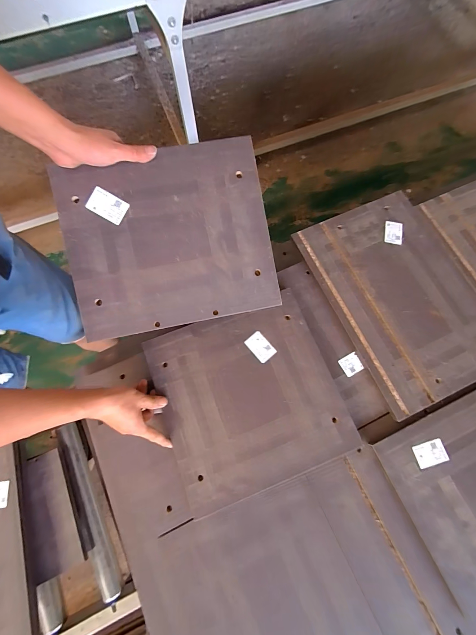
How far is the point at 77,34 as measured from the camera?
5.502 feet

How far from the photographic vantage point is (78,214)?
0.441 metres

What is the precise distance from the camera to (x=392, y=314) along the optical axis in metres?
0.603

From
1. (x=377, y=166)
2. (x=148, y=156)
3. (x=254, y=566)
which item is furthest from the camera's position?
(x=377, y=166)

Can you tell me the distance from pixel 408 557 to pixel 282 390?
1.224ft

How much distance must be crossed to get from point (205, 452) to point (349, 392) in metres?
0.319

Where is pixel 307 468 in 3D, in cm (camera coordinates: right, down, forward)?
(13.3, 29.0, 51.6)

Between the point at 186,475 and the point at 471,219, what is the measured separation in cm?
89.6

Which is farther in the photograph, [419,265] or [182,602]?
[419,265]

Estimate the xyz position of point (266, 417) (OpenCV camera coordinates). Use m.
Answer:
(0.057, 0.200, 0.537)

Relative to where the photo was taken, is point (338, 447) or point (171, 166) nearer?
point (171, 166)

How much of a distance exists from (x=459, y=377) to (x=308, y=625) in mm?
542

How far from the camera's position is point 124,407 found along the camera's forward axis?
46.6 cm

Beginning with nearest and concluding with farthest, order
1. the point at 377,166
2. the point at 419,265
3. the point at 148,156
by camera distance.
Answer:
the point at 148,156
the point at 419,265
the point at 377,166

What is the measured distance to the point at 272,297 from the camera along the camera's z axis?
479 mm

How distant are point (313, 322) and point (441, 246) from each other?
36.7 cm

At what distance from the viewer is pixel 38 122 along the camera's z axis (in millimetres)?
360

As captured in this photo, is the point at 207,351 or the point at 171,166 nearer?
the point at 171,166

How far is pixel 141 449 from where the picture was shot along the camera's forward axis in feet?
1.752

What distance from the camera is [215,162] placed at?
1.515ft

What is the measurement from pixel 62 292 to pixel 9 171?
1.394m

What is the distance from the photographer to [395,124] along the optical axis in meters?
1.617

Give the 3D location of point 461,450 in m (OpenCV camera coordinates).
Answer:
(0.437, 0.260, 0.526)
